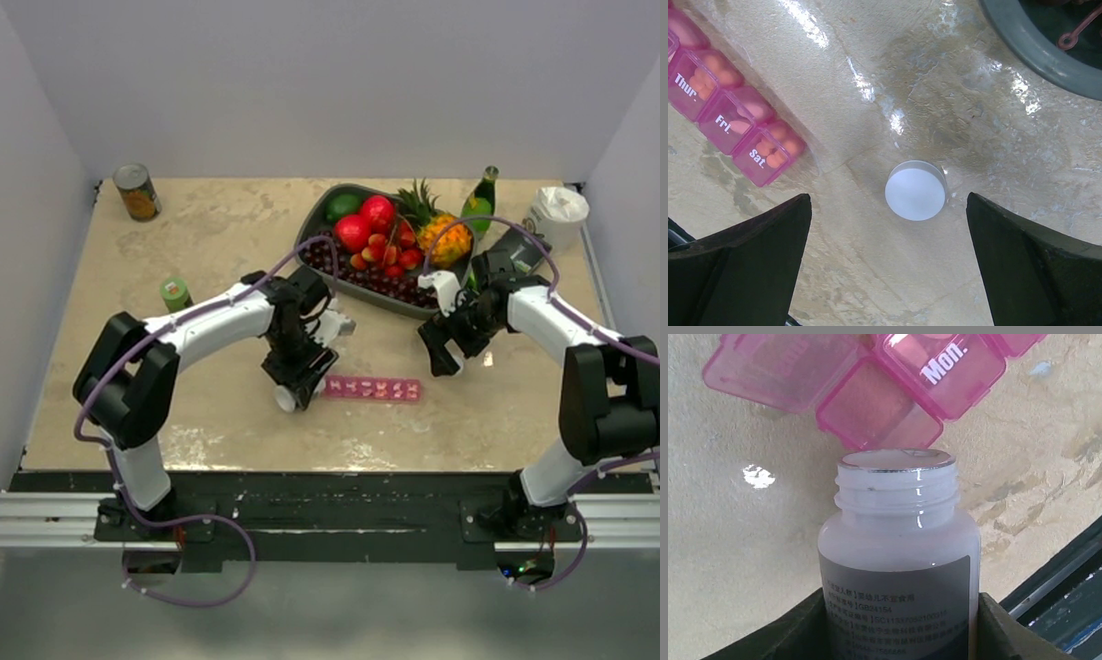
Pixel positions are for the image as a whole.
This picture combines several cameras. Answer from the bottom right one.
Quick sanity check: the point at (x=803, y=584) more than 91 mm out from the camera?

yes

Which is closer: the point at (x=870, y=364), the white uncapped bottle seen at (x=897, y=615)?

the white uncapped bottle seen at (x=897, y=615)

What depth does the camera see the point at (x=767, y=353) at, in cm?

9.2 cm

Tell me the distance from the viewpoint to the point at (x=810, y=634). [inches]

4.0 in

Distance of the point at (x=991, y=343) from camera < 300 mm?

yes

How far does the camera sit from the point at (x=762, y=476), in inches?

6.2 in

